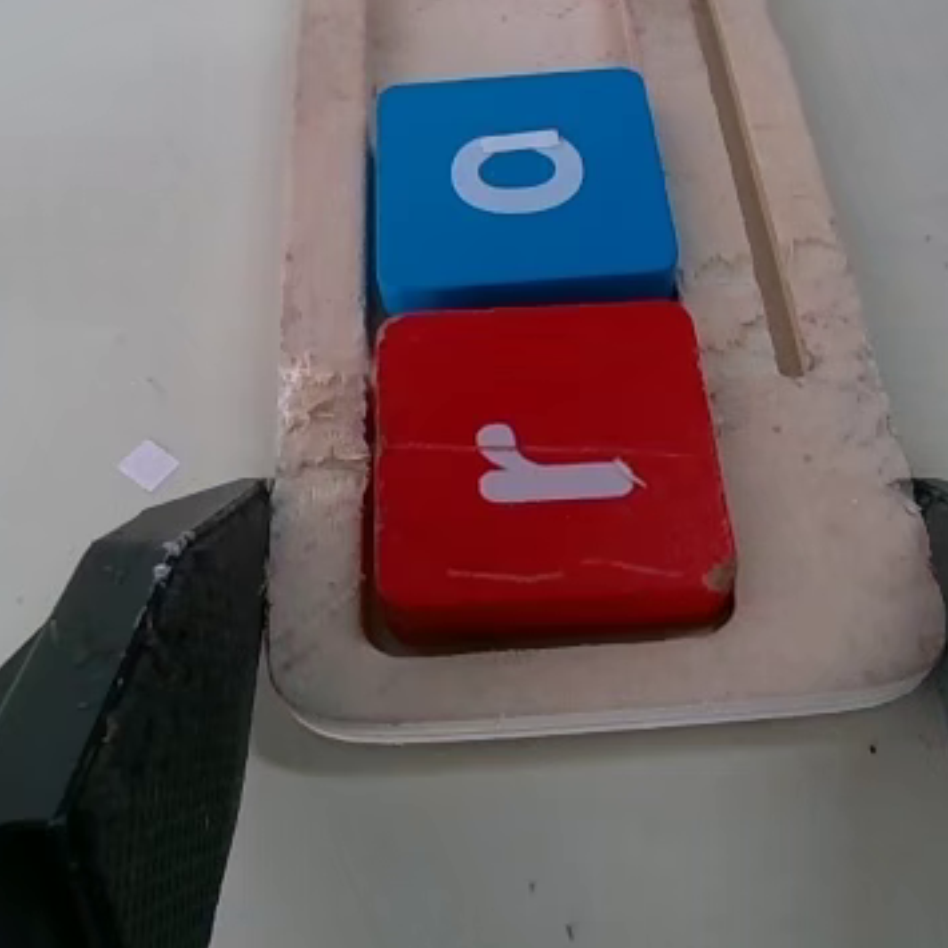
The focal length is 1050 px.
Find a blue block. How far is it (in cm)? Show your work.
Location: (522, 188)
Edges: (376, 197), (664, 182)
Span in the image = sqrt((664 - 376)^2 + (197 - 182)^2) = 288 px
Actual span: about 3.0 cm
Distance = focal length * actual span / span in the image = 1050 * 3.0 / 288 = 10.9 cm
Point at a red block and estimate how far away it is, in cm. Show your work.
Location: (551, 500)
Edges: (375, 480), (716, 463)
Span in the image = sqrt((716 - 375)^2 + (480 - 463)^2) = 341 px
Actual span: about 3.0 cm
Distance = focal length * actual span / span in the image = 1050 * 3.0 / 341 = 9.2 cm
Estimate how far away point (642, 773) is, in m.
0.088
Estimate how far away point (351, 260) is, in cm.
10.8
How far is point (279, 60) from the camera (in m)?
0.130
